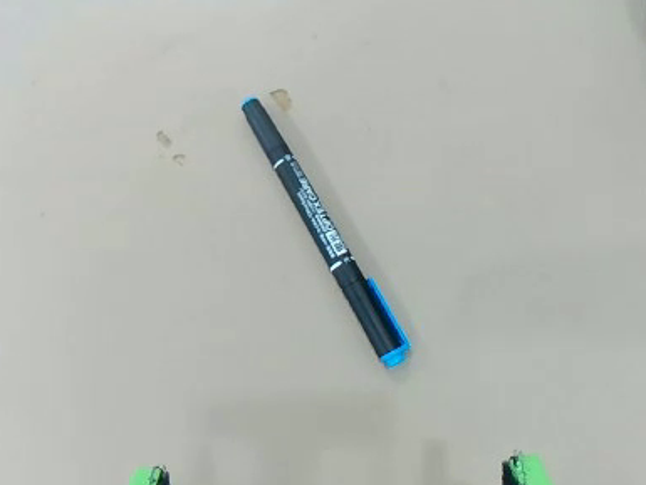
> Is the surface at (94, 36) less than 50 centimeters away from where the picture was taken?
yep
> From the camera, how far is the surface at (93, 457)? Report lengths in cm. Answer in a sentence.
The depth of the surface at (93, 457) is 24.9 centimeters.
> Depth of the surface at (371, 52) from the viewer? Report lengths in cm. Answer in a sentence.
From the lens, the surface at (371, 52) is about 27.2 centimeters away.
> the surface at (616, 417) vs the surface at (356, 148), which is further away
Answer in a sentence.
Between the surface at (616, 417) and the surface at (356, 148), the greater distance from the camera belongs to the surface at (356, 148).
> I'd like the distance from the camera to the surface at (311, 319). Report lengths in cm. Answer in a sentence.
From the lens, the surface at (311, 319) is about 24.9 centimeters away.
